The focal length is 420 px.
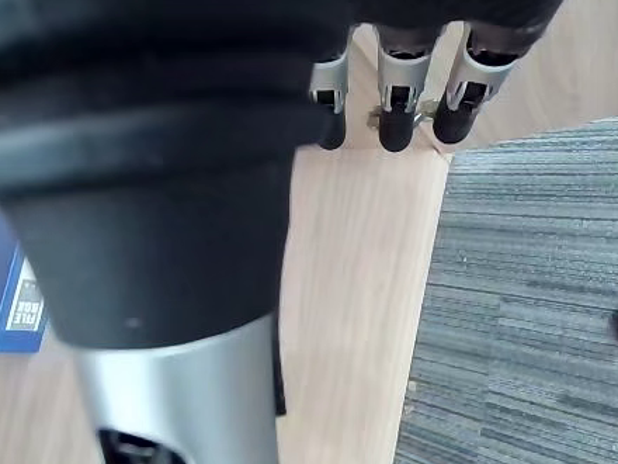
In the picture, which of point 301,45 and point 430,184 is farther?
point 430,184

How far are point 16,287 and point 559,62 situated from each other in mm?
594

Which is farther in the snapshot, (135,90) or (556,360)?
(556,360)

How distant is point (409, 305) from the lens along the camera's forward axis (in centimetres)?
65.8

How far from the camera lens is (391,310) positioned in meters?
0.643

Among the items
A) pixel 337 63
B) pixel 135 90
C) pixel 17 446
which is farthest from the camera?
pixel 17 446

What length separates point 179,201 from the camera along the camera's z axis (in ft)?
0.180

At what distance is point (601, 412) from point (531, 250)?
0.231 meters

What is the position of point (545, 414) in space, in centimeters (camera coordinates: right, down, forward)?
(32.0, 24.6, 55.2)

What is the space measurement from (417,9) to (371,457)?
2.101ft

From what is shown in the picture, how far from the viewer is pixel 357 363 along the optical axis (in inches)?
25.56

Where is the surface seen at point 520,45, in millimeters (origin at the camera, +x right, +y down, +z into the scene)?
(53, -47, 105)

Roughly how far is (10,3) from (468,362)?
2.221 feet

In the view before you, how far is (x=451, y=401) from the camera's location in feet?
2.044

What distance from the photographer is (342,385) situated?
25.74 inches

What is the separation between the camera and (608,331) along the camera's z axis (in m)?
0.539

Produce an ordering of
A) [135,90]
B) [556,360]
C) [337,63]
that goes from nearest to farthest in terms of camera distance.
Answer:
[135,90]
[337,63]
[556,360]

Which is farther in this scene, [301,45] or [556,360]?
[556,360]

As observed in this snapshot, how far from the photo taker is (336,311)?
69.4cm

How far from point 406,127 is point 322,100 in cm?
5.8

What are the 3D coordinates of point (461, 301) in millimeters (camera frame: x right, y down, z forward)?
(240, 109, 656)

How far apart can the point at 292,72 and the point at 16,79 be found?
3.1 centimetres

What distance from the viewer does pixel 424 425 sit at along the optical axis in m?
0.635
